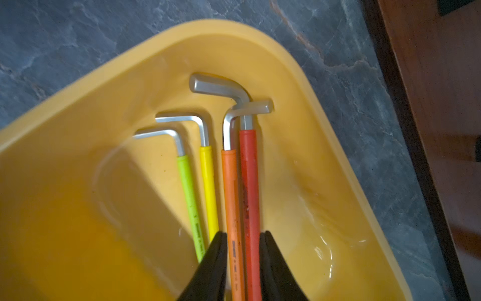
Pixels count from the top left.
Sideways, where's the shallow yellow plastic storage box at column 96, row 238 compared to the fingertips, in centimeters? left by 9.6
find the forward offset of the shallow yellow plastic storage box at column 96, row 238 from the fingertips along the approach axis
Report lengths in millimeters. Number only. 11
